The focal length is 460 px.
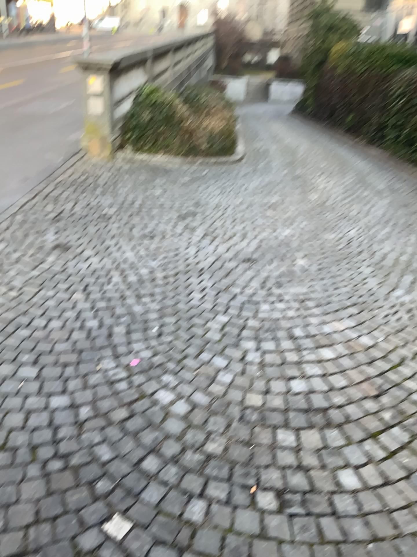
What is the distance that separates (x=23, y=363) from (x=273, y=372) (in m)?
1.21

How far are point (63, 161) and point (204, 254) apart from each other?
2392mm

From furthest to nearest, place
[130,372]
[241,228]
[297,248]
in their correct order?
1. [241,228]
2. [297,248]
3. [130,372]

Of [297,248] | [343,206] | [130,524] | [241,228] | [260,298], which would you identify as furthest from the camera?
[343,206]

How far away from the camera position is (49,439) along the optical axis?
1.85 m

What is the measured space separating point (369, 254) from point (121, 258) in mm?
1874

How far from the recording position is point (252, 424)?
1970 mm

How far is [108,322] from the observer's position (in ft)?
8.38

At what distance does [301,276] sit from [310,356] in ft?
2.90

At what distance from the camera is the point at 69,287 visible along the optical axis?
9.30 ft

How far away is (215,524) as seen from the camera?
1.55 meters

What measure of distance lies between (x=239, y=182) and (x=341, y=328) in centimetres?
263

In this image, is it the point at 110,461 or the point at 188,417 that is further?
the point at 188,417

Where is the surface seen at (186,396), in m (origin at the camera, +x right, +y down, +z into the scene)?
(-0.09, 0.56, 2.10)

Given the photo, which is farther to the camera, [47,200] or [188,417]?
[47,200]

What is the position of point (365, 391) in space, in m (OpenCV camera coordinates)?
(0.73, 0.55, 2.15)

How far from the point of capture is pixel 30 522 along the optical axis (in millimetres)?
1537

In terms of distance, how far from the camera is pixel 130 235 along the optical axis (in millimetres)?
3547

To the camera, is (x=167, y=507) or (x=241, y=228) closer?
(x=167, y=507)

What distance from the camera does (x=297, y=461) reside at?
71.2 inches

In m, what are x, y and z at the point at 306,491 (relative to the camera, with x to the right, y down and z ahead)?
(0.36, 0.80, 1.69)

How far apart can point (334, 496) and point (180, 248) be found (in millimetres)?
2118

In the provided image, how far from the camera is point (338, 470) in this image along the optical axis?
1.78m
